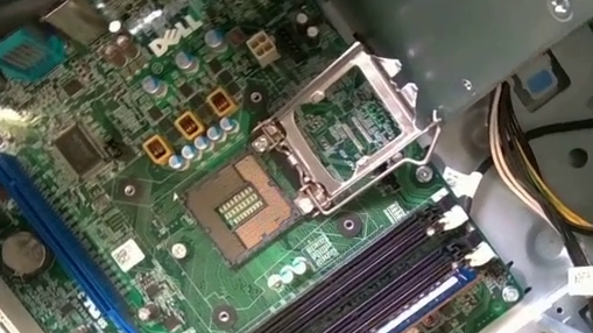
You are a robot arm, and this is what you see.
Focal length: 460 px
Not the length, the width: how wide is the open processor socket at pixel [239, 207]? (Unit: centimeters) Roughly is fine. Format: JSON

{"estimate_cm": 4}

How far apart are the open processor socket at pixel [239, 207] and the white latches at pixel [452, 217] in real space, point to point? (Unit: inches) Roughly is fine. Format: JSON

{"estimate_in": 4}

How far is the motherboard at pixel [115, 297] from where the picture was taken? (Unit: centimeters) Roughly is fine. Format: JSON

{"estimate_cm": 21}

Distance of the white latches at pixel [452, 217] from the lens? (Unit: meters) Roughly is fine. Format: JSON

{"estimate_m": 0.20}

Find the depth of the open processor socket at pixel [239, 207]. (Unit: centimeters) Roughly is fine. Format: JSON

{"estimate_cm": 22}

